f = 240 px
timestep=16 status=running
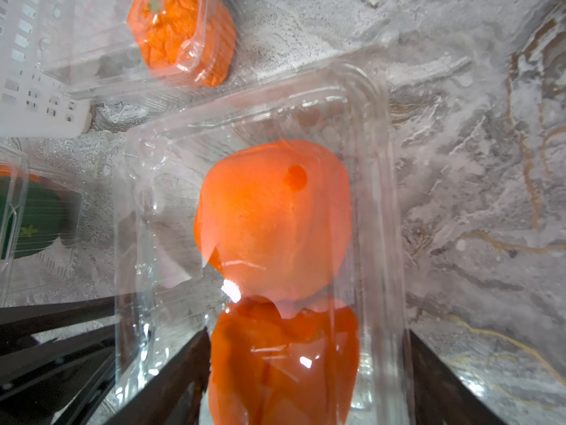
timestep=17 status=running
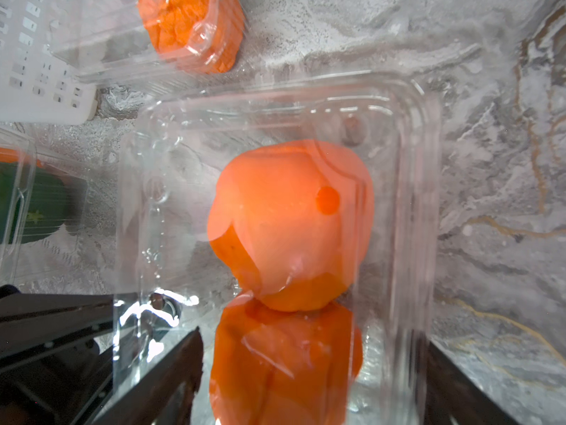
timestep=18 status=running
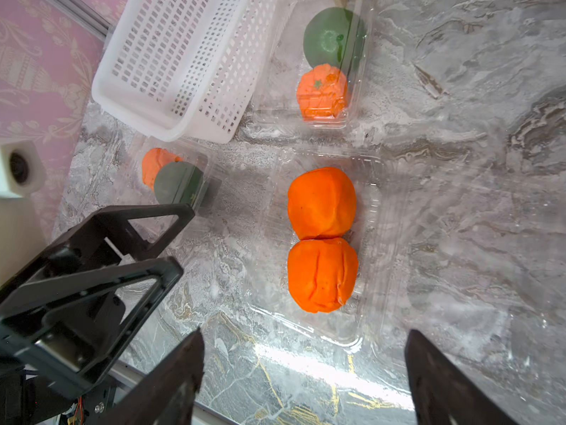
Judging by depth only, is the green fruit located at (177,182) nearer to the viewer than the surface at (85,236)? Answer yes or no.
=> no
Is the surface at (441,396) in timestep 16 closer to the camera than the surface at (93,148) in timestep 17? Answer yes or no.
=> yes
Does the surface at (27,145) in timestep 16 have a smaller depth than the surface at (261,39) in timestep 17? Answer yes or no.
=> no
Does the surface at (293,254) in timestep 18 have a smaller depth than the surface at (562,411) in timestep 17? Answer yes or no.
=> no
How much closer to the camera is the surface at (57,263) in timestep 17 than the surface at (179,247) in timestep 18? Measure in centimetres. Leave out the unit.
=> 11.9
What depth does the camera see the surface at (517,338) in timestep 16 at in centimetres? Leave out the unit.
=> 10.5
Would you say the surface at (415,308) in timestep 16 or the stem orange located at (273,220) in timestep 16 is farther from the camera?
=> surface at (415,308) in timestep 16
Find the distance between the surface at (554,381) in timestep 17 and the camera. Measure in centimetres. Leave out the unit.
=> 10.2
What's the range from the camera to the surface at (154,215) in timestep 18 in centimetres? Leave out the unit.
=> 24.1
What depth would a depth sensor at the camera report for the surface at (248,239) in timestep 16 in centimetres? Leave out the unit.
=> 10.1
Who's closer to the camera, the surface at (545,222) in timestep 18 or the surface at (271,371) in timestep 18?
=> surface at (545,222) in timestep 18
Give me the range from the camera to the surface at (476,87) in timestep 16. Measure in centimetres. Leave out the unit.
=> 11.5
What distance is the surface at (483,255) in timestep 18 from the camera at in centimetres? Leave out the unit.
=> 21.1
